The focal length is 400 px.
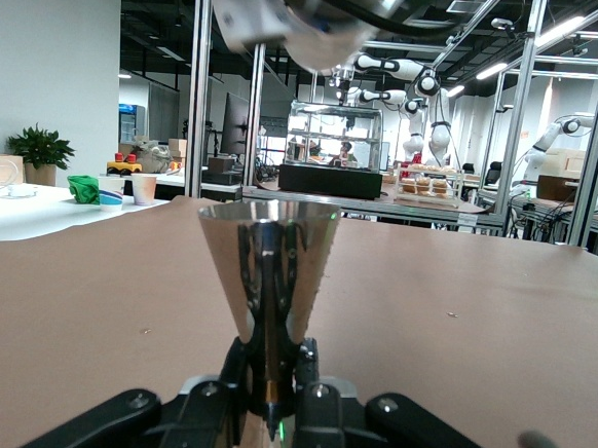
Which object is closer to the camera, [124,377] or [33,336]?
[124,377]

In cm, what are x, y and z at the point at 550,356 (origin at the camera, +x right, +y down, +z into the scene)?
(27.2, 14.3, 42.7)

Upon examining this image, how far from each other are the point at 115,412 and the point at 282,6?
0.879 feet

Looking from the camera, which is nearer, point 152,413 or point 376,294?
point 152,413

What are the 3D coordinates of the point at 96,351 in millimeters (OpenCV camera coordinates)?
(-178, 112, 346)

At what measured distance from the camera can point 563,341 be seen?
0.468 metres

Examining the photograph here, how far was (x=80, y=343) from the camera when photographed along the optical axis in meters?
0.357

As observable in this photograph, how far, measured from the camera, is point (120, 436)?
101 millimetres

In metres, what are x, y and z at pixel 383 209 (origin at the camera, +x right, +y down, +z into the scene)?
(0.378, -0.066, 1.775)

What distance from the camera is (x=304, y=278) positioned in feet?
0.374

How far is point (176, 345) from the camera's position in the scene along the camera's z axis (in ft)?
1.214

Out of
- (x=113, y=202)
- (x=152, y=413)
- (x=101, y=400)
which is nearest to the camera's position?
(x=152, y=413)

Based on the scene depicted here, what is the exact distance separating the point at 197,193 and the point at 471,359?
40.47 inches

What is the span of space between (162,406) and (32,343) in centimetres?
30.4

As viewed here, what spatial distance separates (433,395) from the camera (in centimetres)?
33.4

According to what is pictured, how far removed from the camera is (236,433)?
0.421ft

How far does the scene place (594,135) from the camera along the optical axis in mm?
1097

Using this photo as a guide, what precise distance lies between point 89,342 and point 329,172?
155.7 centimetres

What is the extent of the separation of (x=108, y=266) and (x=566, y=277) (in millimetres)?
821

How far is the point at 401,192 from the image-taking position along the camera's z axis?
207.7 centimetres

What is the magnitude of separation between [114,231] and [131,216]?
161 mm

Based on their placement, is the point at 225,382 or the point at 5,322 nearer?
the point at 225,382

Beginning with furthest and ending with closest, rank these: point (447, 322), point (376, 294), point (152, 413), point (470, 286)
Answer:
point (470, 286) > point (376, 294) > point (447, 322) > point (152, 413)
